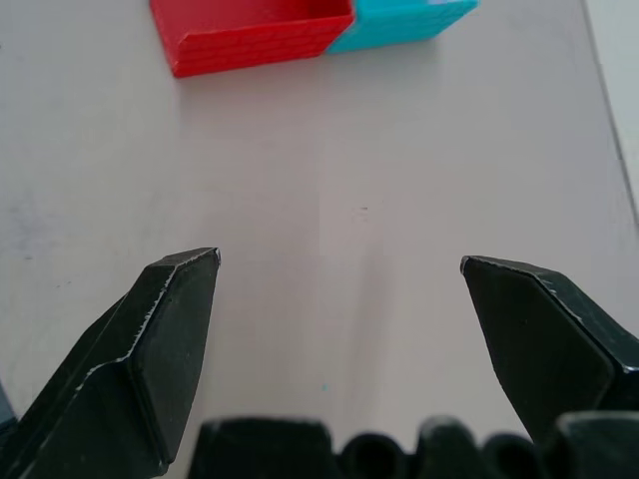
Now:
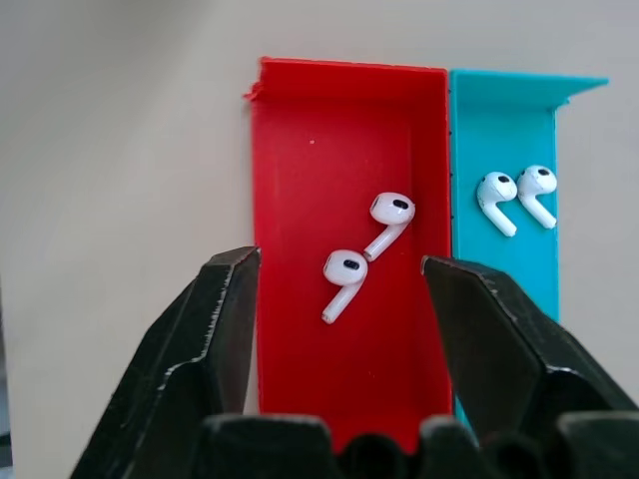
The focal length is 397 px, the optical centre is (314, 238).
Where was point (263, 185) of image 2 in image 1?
out of view
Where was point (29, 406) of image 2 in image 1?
out of view
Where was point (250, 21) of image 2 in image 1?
out of view
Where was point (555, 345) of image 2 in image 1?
on the gripper
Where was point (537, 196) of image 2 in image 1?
out of view
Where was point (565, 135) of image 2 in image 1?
out of view
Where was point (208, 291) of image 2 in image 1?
on the gripper
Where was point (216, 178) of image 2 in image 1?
out of view
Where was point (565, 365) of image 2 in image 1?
on the gripper
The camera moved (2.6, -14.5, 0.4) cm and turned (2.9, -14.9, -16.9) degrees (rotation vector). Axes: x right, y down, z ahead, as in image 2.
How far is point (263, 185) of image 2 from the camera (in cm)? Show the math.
Same point in image 1: out of view, so can't triangulate
Estimated depth ~ 17.2 cm
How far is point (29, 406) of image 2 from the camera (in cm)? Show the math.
Same point in image 1: out of view, so can't triangulate
Estimated depth ~ 15.2 cm
